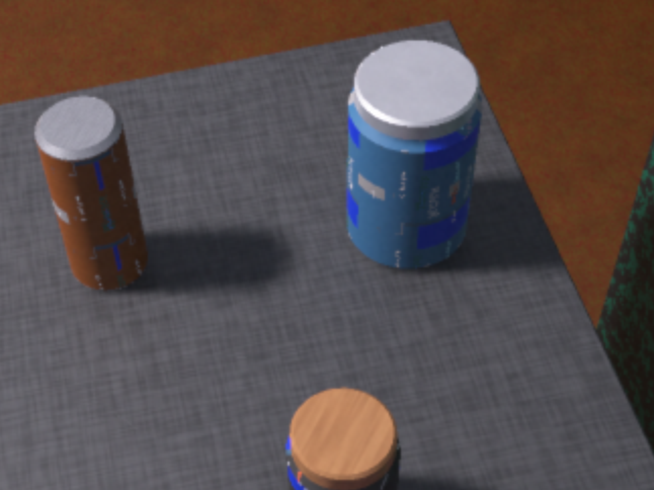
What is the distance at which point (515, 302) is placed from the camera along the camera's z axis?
808mm

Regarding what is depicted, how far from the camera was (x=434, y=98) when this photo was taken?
73.6 cm

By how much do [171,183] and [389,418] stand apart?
1.013 feet

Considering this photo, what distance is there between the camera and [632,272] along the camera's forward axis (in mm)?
1279

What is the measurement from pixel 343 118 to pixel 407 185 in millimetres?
175

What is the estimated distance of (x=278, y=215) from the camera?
2.813ft

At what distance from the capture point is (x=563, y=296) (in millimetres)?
811

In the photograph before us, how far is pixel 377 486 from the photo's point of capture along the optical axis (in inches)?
25.01

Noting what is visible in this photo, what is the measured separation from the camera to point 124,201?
76.0 centimetres

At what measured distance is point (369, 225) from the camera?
801 millimetres

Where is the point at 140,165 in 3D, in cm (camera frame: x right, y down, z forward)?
(-13.6, -5.9, 89.0)

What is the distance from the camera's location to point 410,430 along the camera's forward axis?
0.746 m

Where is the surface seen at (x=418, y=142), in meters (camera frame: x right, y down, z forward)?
(0.053, -0.060, 0.735)

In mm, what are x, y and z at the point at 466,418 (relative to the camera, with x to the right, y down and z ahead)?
(85, 106, 751)
